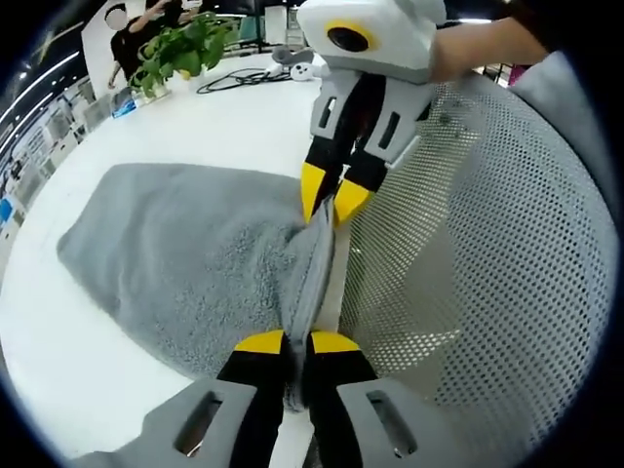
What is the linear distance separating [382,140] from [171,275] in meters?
0.183

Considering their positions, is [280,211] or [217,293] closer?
[217,293]

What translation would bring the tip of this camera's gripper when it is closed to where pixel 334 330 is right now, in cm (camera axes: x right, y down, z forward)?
(2.2, 1.4, 0.9)

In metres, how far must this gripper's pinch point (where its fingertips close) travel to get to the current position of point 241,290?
0.045

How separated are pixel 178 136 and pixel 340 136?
310 mm

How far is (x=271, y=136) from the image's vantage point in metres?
0.267

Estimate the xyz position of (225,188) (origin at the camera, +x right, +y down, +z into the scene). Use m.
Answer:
(-0.079, -0.048, 0.189)

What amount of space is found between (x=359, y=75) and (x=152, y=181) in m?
0.245

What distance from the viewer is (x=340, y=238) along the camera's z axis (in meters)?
0.177

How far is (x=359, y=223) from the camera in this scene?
0.611ft

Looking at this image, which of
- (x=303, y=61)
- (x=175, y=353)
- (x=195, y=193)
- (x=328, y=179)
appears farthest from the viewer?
(x=303, y=61)

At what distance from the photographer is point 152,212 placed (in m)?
0.170

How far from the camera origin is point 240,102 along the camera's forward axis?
363 millimetres

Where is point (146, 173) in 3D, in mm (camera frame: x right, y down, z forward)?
(-211, -85, 203)

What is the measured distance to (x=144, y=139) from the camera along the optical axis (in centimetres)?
29.6

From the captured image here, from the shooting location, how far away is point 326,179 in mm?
152

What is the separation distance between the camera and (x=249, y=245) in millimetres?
151

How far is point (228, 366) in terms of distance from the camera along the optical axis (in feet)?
0.223

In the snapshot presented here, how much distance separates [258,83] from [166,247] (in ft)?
1.816

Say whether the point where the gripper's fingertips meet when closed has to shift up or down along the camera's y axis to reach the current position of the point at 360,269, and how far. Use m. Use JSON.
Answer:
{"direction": "up", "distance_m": 0.024}

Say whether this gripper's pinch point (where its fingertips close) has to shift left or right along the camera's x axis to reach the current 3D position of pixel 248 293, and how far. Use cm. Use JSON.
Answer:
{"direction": "left", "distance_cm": 3.6}

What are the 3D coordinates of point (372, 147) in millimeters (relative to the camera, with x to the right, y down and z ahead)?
(45, -60, 126)

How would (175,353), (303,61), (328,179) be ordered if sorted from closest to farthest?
(175,353) → (328,179) → (303,61)

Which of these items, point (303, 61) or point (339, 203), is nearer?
point (339, 203)

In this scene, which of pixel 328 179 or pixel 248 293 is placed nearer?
pixel 248 293

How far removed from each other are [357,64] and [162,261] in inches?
8.23
